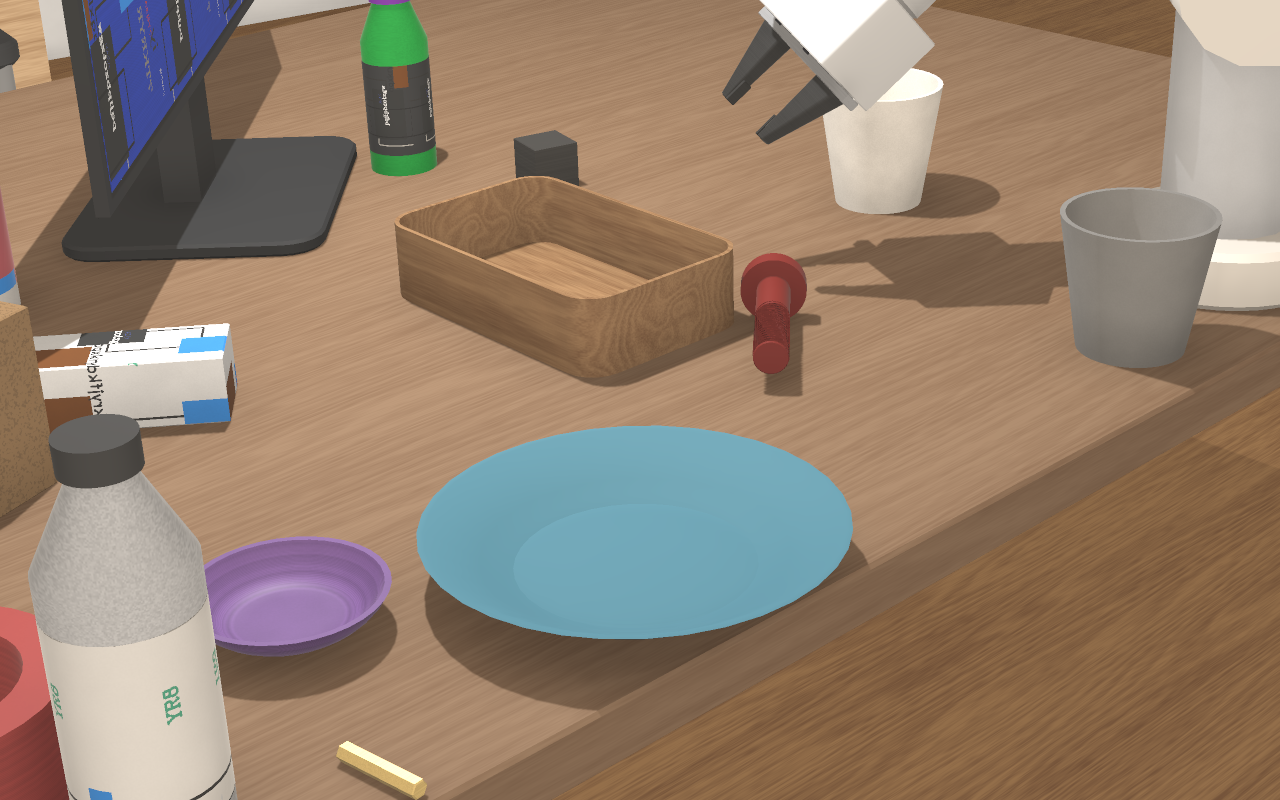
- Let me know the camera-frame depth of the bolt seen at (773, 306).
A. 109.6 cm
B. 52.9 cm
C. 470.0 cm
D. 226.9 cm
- A
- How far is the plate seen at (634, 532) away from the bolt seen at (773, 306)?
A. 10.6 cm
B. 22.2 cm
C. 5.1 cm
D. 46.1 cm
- B
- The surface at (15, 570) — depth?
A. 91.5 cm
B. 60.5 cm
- A
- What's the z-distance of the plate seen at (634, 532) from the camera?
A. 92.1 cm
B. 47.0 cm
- A
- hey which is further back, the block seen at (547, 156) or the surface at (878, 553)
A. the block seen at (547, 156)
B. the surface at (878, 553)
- A
